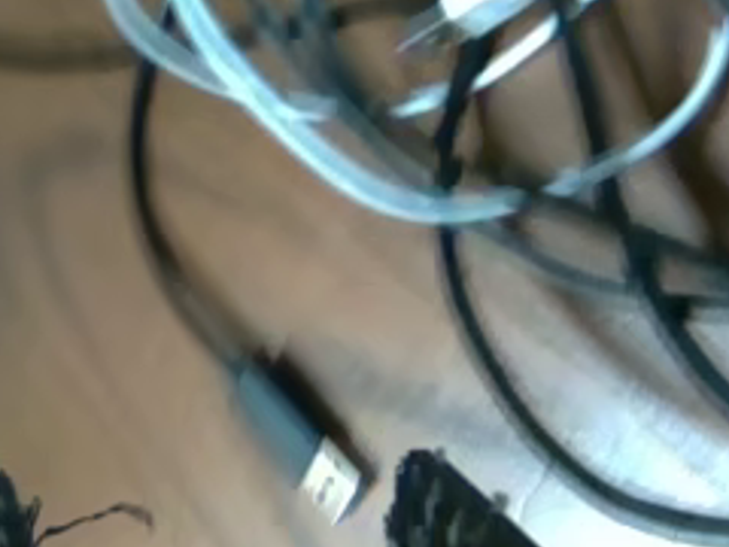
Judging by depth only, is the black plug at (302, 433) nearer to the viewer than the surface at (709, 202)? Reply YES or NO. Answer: NO
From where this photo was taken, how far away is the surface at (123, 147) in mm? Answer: Looks like 280mm.
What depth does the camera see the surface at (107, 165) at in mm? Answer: That's 285mm.
